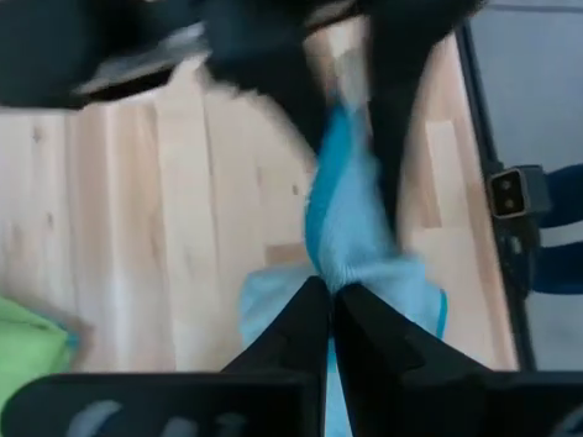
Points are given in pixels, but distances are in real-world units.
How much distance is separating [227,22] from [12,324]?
0.293 meters

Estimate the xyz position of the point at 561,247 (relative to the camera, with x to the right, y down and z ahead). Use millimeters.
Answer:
(741, 80, 1092)

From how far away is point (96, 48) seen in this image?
104 millimetres

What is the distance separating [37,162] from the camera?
0.347 meters

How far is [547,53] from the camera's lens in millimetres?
1526

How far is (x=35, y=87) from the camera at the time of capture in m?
0.107

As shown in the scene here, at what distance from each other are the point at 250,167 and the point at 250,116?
1.99 inches

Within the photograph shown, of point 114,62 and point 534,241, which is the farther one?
point 534,241

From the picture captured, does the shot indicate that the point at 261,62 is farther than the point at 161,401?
Yes

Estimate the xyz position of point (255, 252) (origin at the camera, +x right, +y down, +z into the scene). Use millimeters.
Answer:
(-34, 31, 366)

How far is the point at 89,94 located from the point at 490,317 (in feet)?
1.319

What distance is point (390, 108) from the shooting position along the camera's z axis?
0.119 meters

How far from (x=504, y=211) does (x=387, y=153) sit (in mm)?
325

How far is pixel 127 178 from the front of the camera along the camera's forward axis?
0.358 m

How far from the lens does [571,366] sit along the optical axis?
1263mm

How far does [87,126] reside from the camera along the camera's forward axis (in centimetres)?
35.9

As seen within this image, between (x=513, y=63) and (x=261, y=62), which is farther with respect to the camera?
(x=513, y=63)
